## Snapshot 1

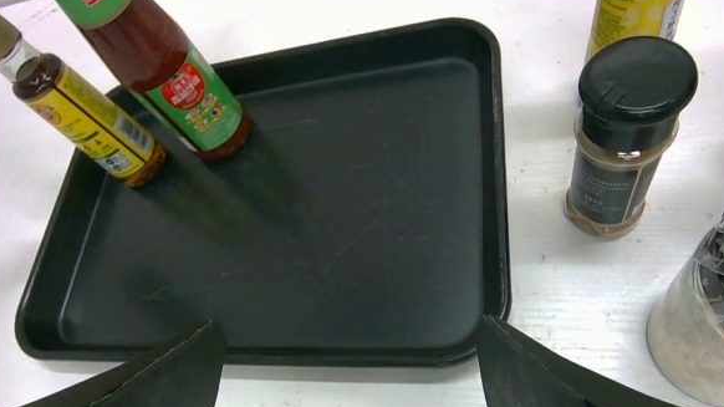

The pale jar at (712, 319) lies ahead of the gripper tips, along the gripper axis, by 1.0 centimeters.
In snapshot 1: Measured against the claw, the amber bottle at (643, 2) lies right.
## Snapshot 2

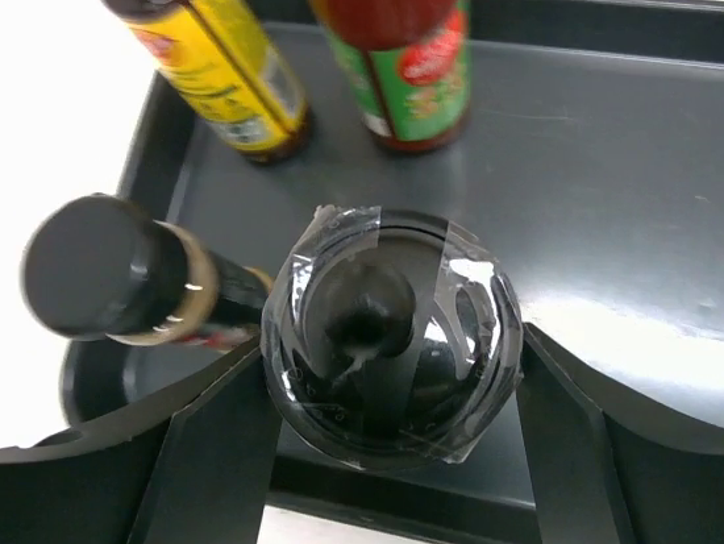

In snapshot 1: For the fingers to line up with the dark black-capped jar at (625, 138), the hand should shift 11.0 centimeters right.
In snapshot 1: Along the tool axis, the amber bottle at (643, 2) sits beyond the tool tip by 15.2 centimeters.
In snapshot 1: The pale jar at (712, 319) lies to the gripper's right.
